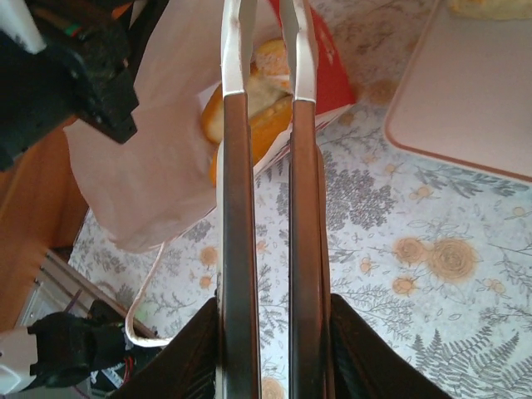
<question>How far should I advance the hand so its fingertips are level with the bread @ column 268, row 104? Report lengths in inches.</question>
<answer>13.2 inches.</answer>
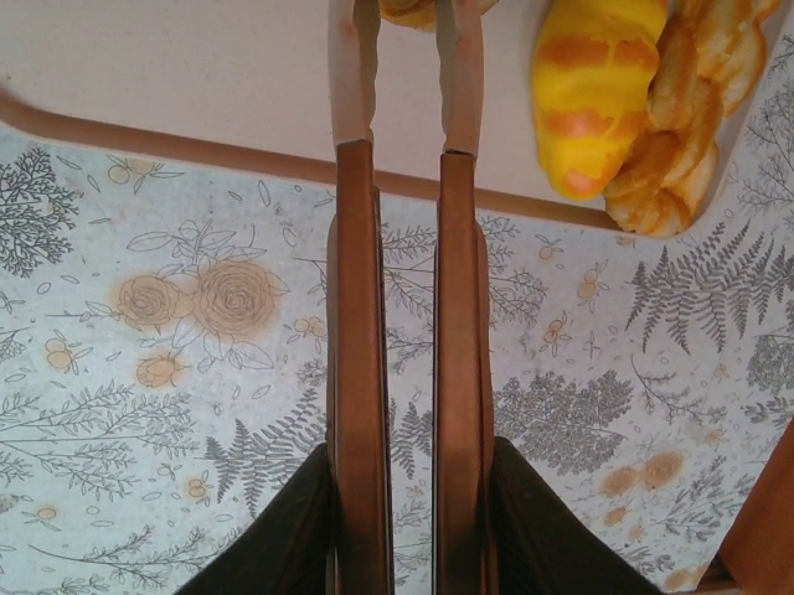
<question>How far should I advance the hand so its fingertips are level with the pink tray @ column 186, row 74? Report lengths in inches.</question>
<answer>6.1 inches.</answer>
